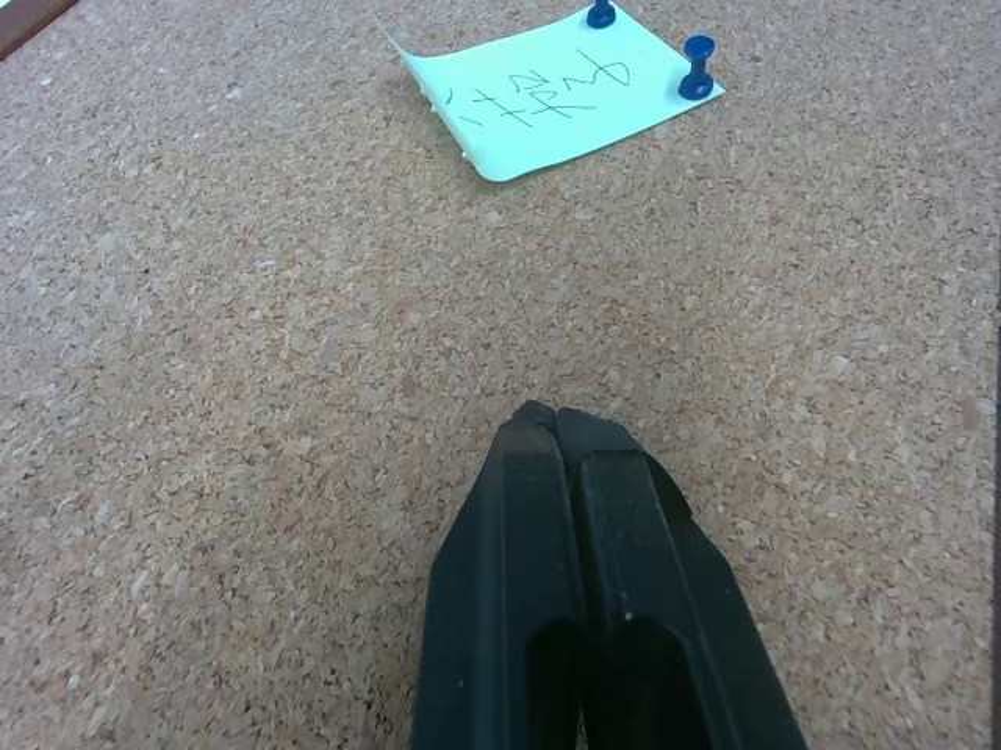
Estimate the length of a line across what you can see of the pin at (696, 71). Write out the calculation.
Actual size ≈ 1.3 cm
Edges: (696, 36), (696, 99)
Size in pixels = 99 - 36 = 63 px
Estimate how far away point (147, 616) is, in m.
0.094
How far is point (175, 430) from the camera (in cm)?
11.0
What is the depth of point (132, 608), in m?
0.095
